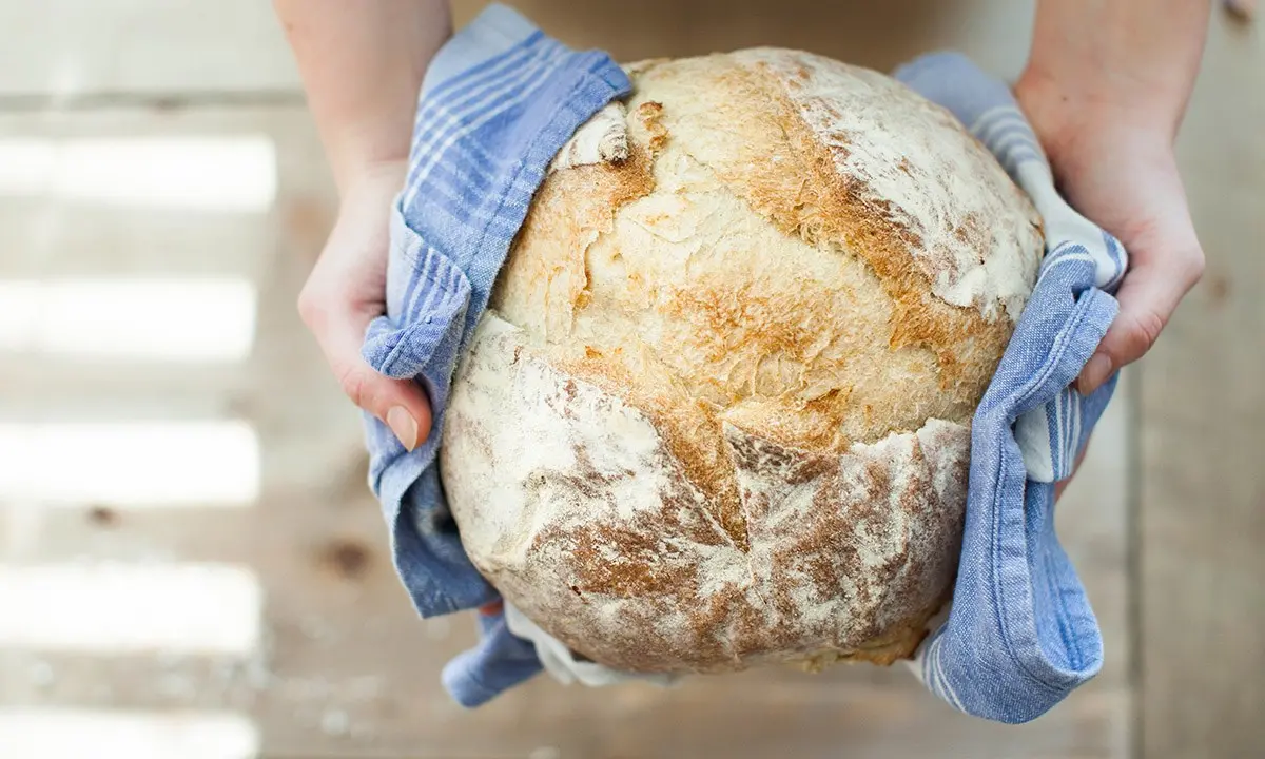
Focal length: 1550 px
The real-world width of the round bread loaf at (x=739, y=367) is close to 25.0 centimetres.
